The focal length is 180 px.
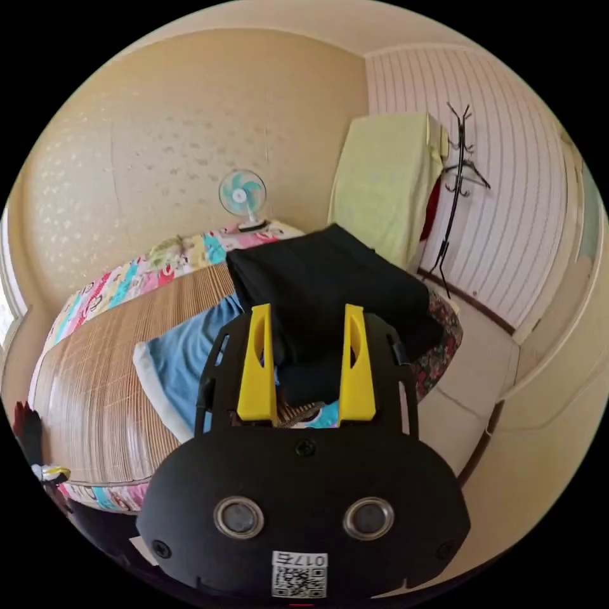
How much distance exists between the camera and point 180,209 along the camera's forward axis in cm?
104.8

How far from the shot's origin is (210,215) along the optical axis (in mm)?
1190

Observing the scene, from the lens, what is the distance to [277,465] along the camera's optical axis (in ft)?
0.13

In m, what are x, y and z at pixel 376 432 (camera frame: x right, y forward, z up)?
(0.024, 0.047, -0.040)

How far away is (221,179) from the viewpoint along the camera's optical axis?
1.07 m

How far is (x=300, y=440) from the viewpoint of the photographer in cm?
4.6

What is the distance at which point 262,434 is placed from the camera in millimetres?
47

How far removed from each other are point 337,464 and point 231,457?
32mm

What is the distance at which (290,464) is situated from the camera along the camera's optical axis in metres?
0.04

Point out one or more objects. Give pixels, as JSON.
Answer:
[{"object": "yellow-green cloth", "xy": [380, 177]}, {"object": "coat stand", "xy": [459, 171]}, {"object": "black pants", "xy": [330, 278]}, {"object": "blue garment", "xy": [184, 362]}]

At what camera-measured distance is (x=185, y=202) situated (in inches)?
40.75

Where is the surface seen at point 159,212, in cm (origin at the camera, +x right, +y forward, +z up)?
(-111.4, 96.9, 76.1)

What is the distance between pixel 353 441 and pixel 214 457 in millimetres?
43
